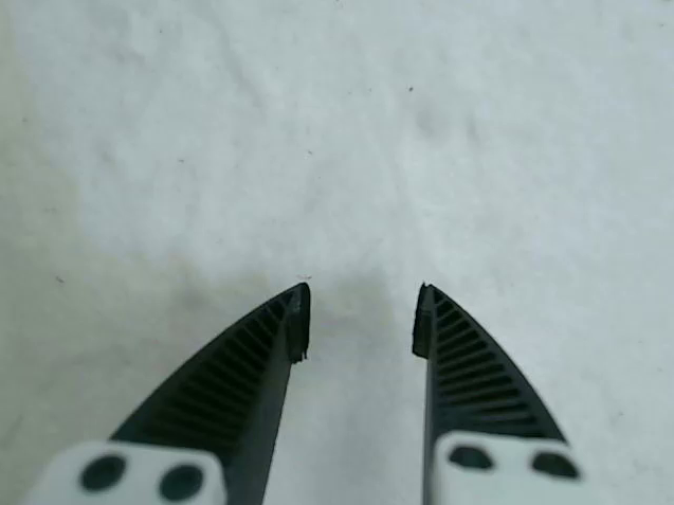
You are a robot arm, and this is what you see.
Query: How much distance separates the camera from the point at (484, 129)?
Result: around 0.164 m
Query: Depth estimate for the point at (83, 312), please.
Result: around 0.143 m
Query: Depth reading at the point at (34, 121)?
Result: around 0.144 m
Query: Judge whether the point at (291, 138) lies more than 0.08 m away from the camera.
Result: yes
